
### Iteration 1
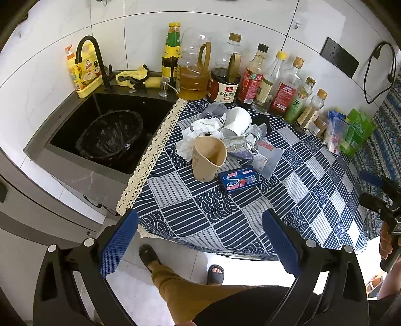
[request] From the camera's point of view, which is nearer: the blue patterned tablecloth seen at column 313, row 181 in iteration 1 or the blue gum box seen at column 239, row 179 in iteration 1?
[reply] The blue gum box
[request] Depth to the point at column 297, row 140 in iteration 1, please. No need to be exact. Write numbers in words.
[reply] Forty-seven centimetres

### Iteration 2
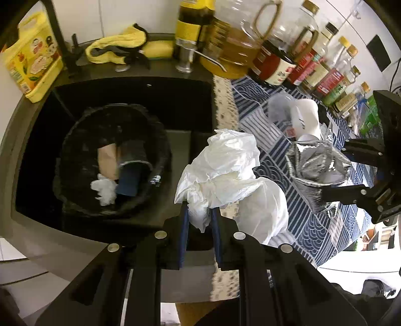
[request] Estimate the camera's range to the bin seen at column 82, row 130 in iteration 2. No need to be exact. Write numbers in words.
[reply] Twenty-seven centimetres
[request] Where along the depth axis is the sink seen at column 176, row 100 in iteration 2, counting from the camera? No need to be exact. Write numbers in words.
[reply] Thirty-two centimetres
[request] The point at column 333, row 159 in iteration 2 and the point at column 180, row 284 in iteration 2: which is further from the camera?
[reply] The point at column 180, row 284 in iteration 2
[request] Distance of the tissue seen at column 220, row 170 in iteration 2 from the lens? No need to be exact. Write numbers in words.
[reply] Eleven centimetres
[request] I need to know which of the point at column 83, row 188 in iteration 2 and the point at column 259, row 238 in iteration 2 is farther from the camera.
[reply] The point at column 83, row 188 in iteration 2
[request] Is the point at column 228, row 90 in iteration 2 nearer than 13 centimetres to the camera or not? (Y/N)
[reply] N
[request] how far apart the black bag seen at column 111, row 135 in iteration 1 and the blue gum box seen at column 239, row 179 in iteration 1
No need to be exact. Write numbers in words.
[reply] Fifty-four centimetres
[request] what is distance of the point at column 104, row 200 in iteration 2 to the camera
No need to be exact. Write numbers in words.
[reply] Twenty-nine centimetres
